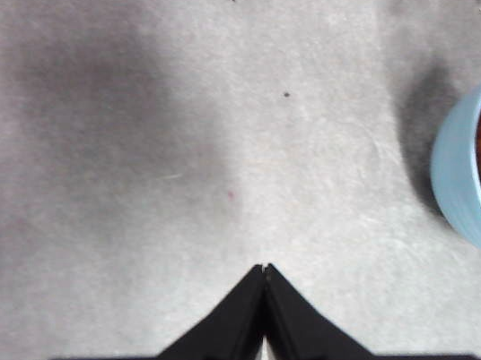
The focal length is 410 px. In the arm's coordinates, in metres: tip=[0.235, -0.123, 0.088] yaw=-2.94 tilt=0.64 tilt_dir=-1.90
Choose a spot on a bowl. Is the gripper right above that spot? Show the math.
Bowl: at (453, 176)
Spot straight below the gripper: (209, 274)
Error right in the image ≈ 0.121 m
Error up in the image ≈ 0.050 m
Image right, in the arm's axes = (cos(yaw), sin(yaw)) = (cos(-2.94), sin(-2.94)) = (-0.980, -0.200)
Image up, in the arm's axes = (-sin(yaw), cos(yaw)) = (0.200, -0.980)
Move = error right × image right + error up × image up = 0.121 × (-0.980, -0.200) + 0.050 × (0.200, -0.980) = (-0.109, -0.073) m
Target = tip + move = (0.235, -0.123) + (-0.109, -0.073) = (0.126, -0.196) m
Length of the move = √((-0.109)² + (-0.073)²) = 0.131 m
Lined up (within 0.02 m)? 0.131 ≥ 0.02, so no
